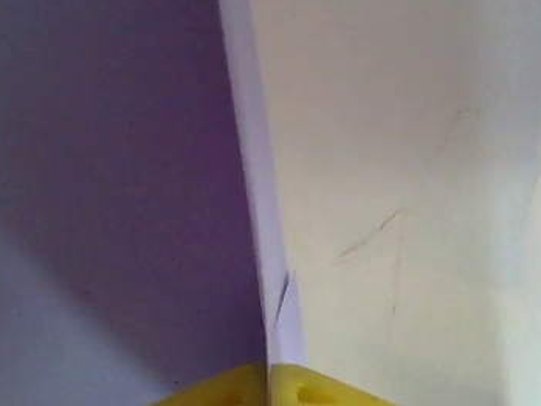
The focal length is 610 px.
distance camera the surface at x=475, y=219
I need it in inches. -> 10.2 in
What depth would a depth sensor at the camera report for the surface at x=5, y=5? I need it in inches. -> 3.8 in
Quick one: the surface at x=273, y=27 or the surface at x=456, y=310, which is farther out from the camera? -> the surface at x=456, y=310
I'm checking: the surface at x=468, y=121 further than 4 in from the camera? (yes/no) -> yes
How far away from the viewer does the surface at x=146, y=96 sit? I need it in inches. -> 4.7 in
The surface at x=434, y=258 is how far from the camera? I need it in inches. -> 9.2 in
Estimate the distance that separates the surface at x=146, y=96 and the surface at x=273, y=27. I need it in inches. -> 1.6 in
